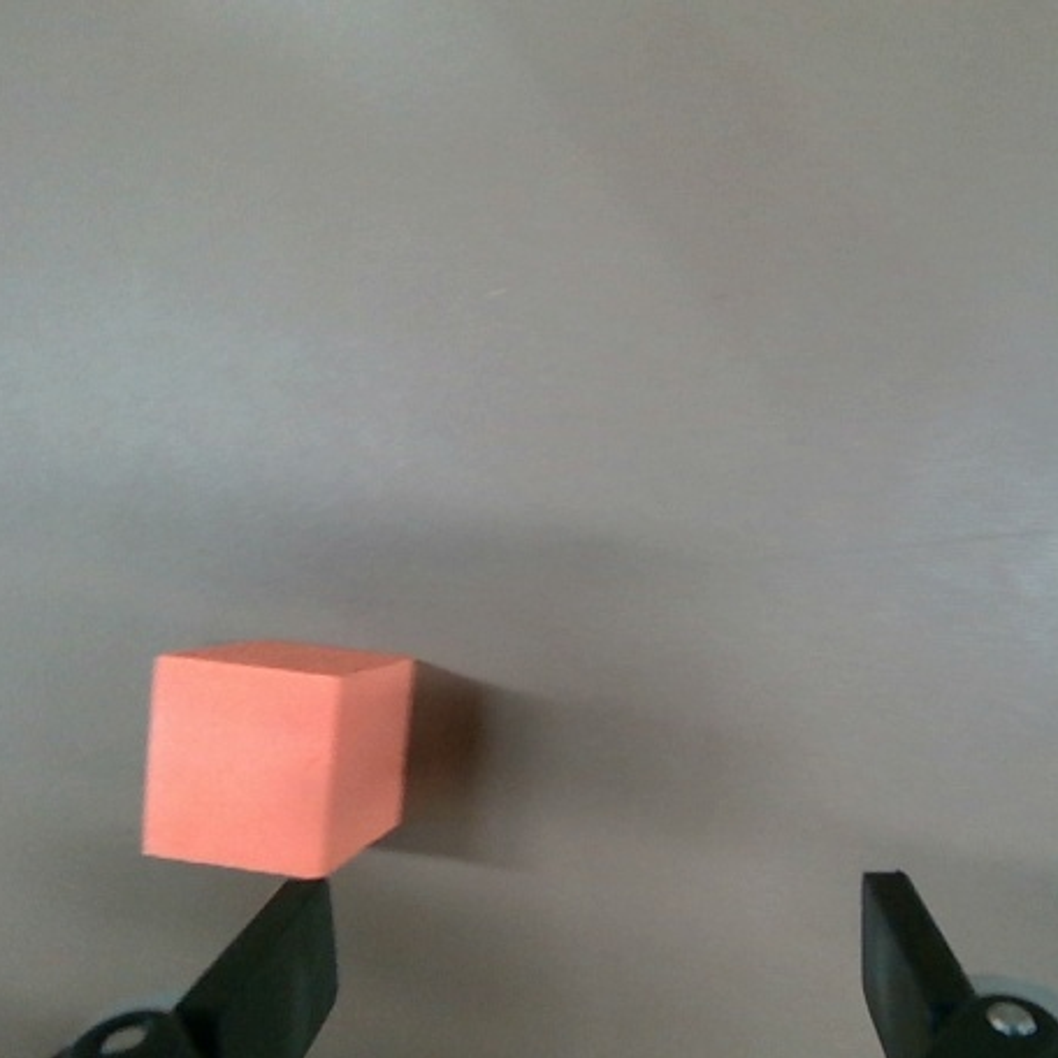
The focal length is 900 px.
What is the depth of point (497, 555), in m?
0.32
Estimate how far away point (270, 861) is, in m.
0.27
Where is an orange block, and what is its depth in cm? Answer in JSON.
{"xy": [274, 776], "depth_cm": 26.5}
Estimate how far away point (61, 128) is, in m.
0.34
